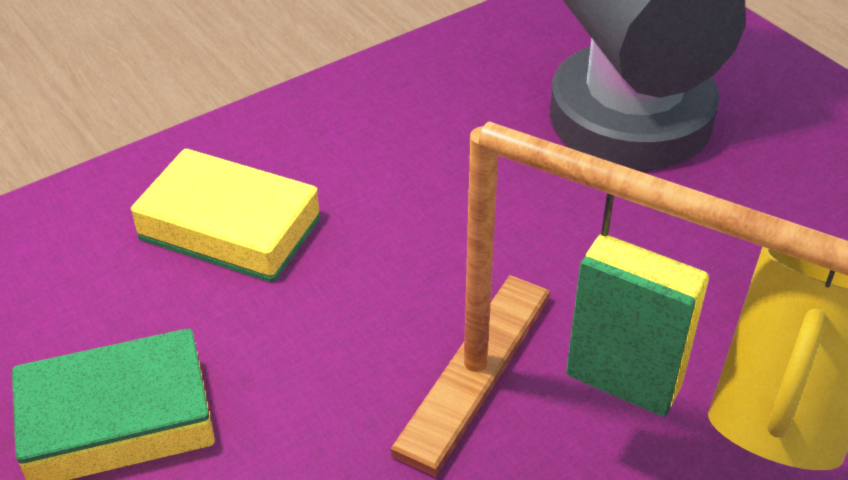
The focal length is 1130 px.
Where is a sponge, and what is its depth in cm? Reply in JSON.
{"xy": [634, 323], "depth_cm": 57.5}
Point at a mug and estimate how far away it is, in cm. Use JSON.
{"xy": [766, 360], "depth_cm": 55.1}
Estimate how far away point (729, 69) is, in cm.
94.3
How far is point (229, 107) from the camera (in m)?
0.91
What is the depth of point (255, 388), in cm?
70.8
